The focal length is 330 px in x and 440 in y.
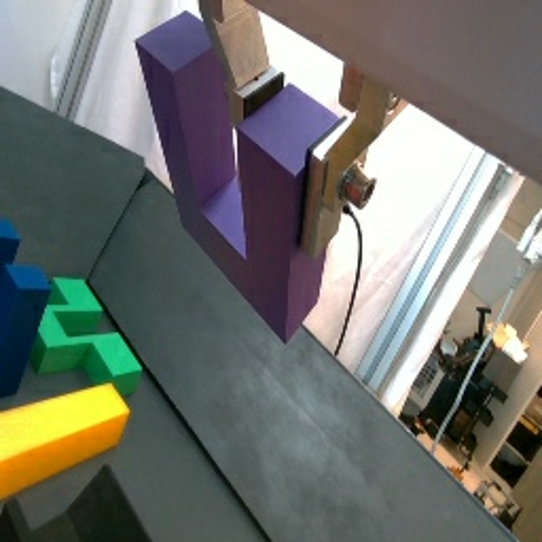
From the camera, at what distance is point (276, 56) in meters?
0.639

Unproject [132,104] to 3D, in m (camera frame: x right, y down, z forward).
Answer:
(-0.330, -0.316, 0.823)

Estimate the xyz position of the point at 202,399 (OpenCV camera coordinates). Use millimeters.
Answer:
(-87, 131, 460)

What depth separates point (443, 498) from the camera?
1.345ft

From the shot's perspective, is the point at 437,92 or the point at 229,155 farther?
the point at 229,155

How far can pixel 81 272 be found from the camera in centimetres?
53.6

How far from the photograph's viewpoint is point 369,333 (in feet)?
1.842

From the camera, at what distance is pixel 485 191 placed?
468mm

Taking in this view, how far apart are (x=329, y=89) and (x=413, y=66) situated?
578 millimetres

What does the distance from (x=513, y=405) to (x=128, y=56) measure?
154.32 inches

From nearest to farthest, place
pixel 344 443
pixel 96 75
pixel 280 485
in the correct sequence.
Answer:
pixel 280 485
pixel 344 443
pixel 96 75

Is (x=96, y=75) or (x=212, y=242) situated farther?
(x=96, y=75)

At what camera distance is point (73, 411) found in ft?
1.034

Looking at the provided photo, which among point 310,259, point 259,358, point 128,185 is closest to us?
point 310,259

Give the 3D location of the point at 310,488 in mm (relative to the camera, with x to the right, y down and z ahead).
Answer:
(57, 200, 410)

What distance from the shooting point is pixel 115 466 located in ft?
1.134

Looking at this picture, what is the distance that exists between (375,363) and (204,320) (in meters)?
0.274

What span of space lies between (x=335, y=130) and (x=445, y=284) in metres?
0.448

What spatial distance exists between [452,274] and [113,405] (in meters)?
0.471

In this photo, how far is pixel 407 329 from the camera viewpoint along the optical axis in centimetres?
49.5

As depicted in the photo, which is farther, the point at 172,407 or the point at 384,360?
the point at 384,360

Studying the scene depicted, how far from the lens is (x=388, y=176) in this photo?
0.558 metres

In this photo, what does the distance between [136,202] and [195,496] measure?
425 millimetres
